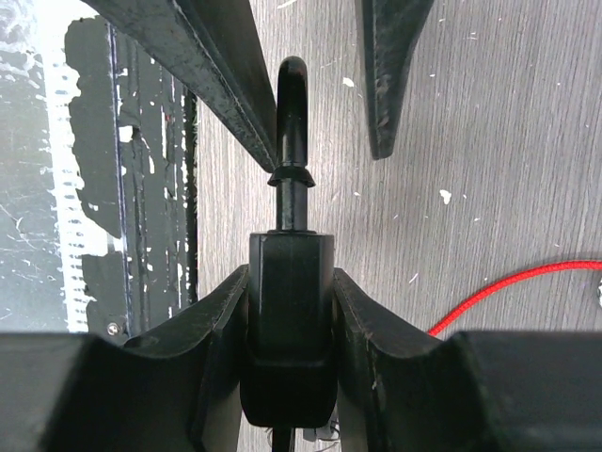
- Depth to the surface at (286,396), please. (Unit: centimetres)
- 9.5 cm
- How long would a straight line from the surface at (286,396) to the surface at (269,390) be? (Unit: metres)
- 0.005 m
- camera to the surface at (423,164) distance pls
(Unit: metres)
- 0.261 m
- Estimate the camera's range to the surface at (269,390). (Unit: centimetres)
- 9.5 cm
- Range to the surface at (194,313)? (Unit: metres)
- 0.094 m
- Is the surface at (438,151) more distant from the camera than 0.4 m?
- nope
